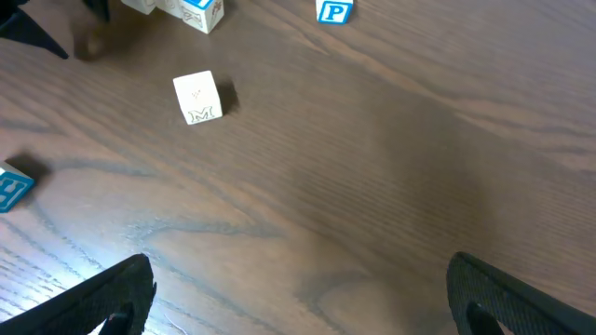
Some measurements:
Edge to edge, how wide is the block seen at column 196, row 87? 30 mm
